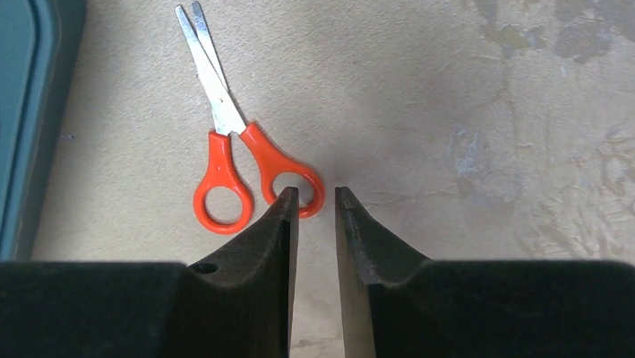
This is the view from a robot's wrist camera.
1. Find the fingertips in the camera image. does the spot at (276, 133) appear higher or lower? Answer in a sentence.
The spot at (276, 133) is higher in the camera image.
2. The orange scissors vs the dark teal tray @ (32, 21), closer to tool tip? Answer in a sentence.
Between the orange scissors and the dark teal tray, my fingertips are closest to the orange scissors.
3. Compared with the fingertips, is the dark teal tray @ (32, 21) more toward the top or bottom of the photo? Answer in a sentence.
The dark teal tray @ (32, 21) is closer to the top edge than the fingertips.
